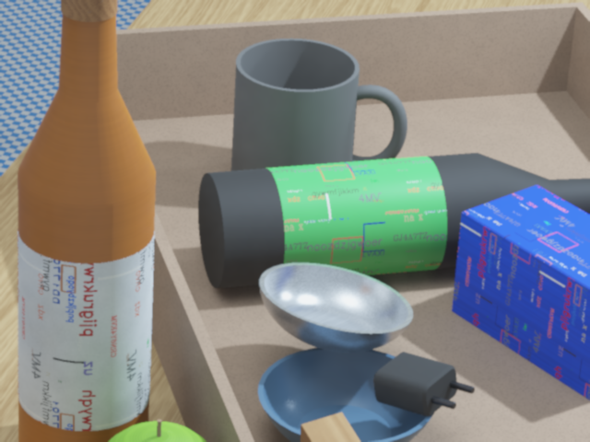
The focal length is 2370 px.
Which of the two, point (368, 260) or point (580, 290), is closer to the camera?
point (580, 290)

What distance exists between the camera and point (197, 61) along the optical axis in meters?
1.760

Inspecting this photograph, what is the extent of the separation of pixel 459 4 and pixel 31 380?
767 millimetres

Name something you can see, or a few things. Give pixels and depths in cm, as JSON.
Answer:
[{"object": "plug", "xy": [418, 384], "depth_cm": 138.2}]

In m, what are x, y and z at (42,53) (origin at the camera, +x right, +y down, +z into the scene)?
(-0.412, -0.273, 3.880)

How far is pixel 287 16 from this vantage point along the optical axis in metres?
1.960

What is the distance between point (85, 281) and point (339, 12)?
0.721 meters

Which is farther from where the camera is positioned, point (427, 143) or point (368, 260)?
point (427, 143)

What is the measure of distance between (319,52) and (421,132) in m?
0.134

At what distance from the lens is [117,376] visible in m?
1.336

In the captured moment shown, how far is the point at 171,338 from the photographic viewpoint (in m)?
1.446

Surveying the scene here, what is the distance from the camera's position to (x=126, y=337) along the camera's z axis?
132.8 cm

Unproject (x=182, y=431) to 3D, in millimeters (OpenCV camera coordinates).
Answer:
(-62, 116, 1305)

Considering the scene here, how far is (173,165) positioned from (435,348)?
29.3cm

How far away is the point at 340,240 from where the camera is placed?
153.9 centimetres

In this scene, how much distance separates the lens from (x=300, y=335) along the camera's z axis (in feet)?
4.659

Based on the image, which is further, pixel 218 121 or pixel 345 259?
pixel 218 121

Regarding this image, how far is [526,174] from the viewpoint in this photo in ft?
5.231
